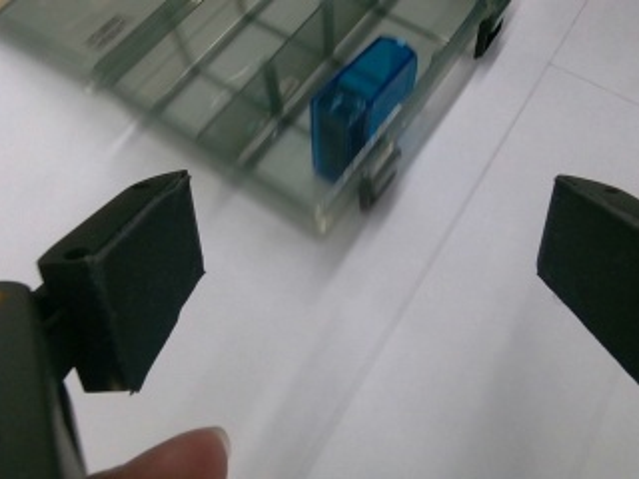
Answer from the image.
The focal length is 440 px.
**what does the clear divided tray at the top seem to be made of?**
clear plastic

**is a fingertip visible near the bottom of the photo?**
yes, it is

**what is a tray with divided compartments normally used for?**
sorting and storing small items

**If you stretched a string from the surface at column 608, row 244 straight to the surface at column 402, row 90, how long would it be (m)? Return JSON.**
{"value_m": 0.133}

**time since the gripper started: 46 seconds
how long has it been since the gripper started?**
46 seconds

